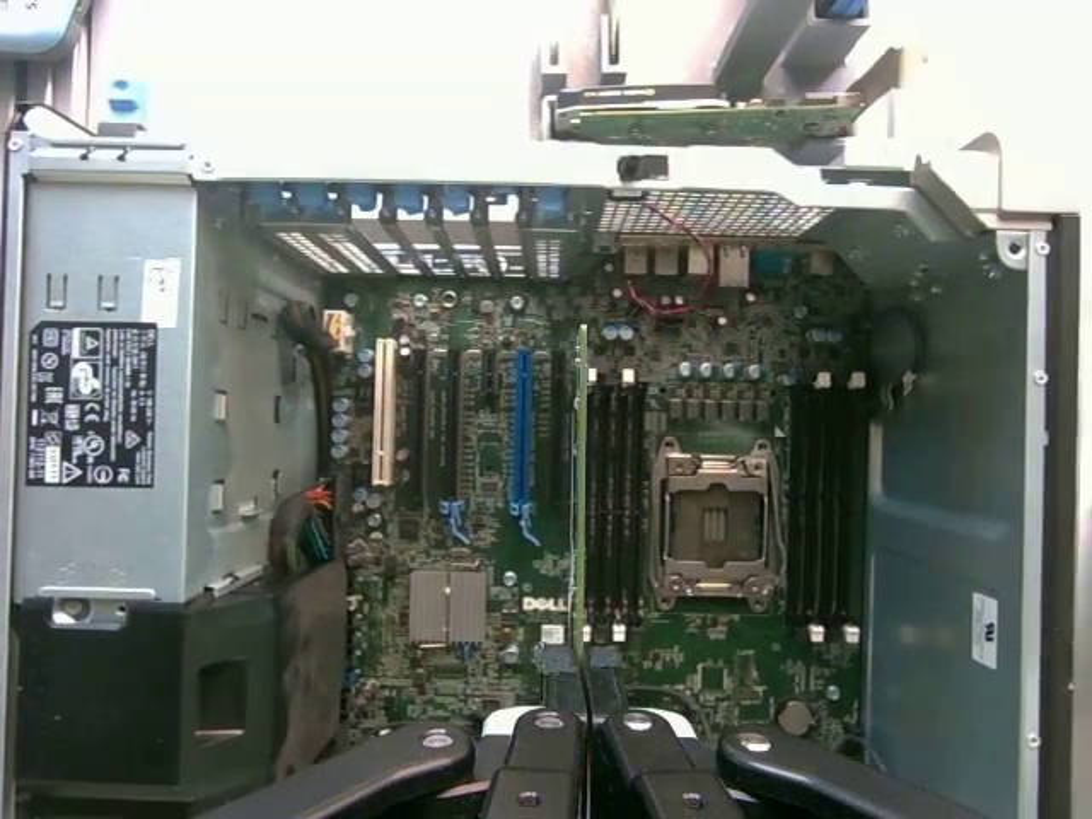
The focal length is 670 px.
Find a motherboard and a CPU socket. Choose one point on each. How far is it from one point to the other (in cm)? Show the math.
Motherboard: pixel (551, 470), depth: about 39.9 cm
CPU socket: pixel (719, 546), depth: about 40.0 cm
Gap across the image: about 11.0 cm
Depth gap = 40.0 - 39.9 = 0.1 cm
Straight-line distance = sqrt(gap across the image^2 + depth gap^2) = sqrt(11.0^2 + 0.1^2) = 11.0 cm
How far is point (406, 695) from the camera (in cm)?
40.2
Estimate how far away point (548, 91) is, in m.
0.410
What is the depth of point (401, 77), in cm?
42.4
